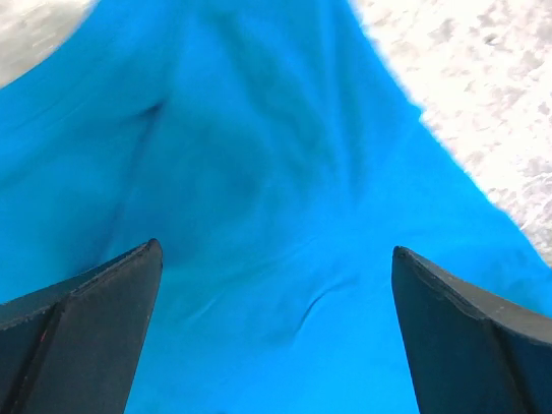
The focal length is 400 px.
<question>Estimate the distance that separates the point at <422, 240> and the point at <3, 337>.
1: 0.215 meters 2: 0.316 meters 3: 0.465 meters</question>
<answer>2</answer>
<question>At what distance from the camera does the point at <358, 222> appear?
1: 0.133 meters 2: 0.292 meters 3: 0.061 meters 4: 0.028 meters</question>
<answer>2</answer>
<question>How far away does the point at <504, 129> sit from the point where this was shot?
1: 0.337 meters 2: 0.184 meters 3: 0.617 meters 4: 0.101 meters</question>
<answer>1</answer>
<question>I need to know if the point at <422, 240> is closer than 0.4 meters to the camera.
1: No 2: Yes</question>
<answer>2</answer>
